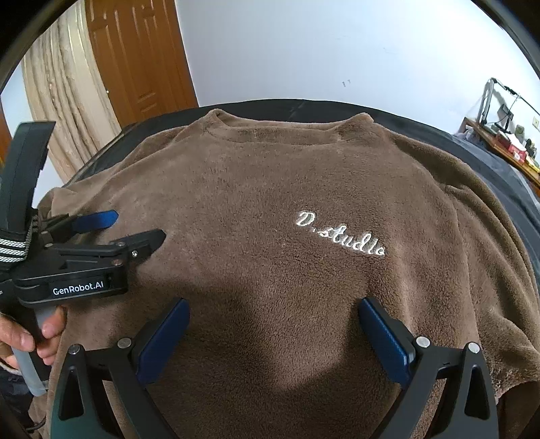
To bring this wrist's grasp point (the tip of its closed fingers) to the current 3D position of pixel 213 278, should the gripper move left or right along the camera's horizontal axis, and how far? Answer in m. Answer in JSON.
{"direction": "left", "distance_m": 0.033}

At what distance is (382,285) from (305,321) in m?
0.043

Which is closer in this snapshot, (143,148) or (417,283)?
(417,283)

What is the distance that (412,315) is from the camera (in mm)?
85

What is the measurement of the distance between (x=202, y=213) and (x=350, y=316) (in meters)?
0.110

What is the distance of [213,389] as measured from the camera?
2.93 inches

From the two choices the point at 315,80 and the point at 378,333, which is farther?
the point at 315,80

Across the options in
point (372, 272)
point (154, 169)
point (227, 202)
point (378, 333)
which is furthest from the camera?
point (154, 169)

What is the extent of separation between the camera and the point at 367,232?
0.365 ft

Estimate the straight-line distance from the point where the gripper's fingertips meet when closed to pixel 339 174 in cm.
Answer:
9.5

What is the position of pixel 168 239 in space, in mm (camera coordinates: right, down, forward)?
(-68, 2, 125)

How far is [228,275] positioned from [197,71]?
1.914 m

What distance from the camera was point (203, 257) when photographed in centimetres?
11.5

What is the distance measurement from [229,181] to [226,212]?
1.21 inches

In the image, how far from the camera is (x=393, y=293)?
90mm

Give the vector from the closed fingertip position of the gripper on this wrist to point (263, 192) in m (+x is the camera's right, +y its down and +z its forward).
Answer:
(-0.007, -0.067, 0.008)

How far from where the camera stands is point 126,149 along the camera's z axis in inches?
11.01

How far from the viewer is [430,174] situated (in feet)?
0.463

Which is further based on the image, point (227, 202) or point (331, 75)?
point (331, 75)

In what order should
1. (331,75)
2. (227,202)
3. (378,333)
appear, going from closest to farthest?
(378,333), (227,202), (331,75)

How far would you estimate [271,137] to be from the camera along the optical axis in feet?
0.591

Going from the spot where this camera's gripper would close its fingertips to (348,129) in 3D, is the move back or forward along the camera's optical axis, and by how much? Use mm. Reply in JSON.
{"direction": "forward", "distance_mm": 41}

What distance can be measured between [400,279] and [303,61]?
1.513m

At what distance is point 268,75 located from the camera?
3.831ft

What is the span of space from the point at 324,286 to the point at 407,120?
323 millimetres

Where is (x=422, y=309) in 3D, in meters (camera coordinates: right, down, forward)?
(0.080, 0.038, 0.085)

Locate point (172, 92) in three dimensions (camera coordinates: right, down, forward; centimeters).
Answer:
(-79.1, -115.7, 122.3)
